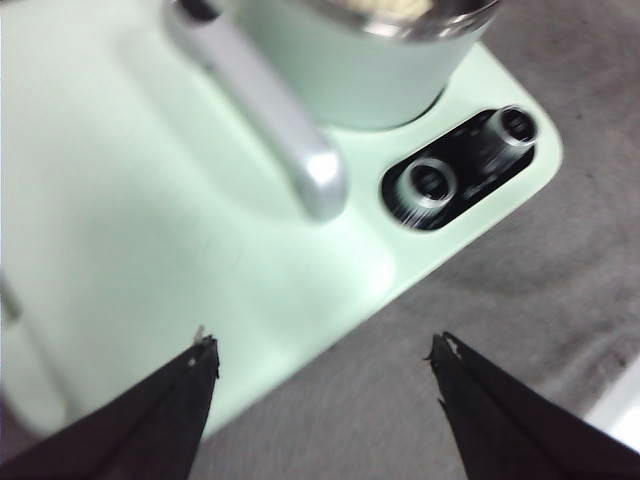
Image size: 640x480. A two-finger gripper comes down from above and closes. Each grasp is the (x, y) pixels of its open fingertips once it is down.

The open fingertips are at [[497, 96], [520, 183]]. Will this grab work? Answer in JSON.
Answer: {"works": true}

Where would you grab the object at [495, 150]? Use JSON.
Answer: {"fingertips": [[484, 92], [531, 185]]}

